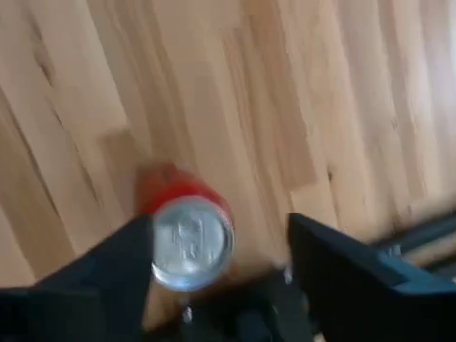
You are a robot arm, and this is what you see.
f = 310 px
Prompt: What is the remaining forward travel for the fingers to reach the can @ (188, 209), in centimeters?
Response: 5.9 cm

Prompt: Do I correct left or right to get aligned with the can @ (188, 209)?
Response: Left

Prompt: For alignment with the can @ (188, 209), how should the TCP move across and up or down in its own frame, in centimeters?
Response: Left: 1.7 cm; down: 2.5 cm

